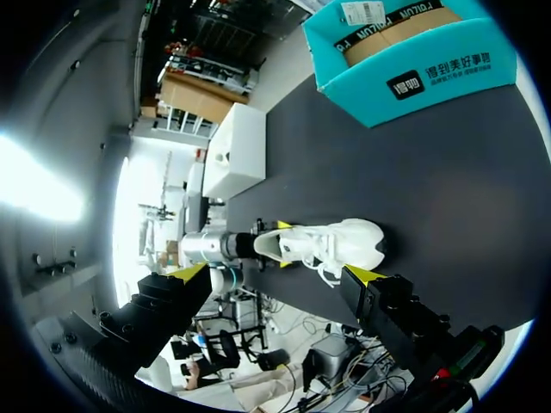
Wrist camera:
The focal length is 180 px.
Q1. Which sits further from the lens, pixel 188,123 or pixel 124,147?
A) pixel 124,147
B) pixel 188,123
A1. B

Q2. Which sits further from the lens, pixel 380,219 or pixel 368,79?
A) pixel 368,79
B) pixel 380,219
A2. B

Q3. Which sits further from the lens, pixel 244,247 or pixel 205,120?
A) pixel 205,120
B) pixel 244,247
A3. A

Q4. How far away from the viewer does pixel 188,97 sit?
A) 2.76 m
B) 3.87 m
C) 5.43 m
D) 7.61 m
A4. A

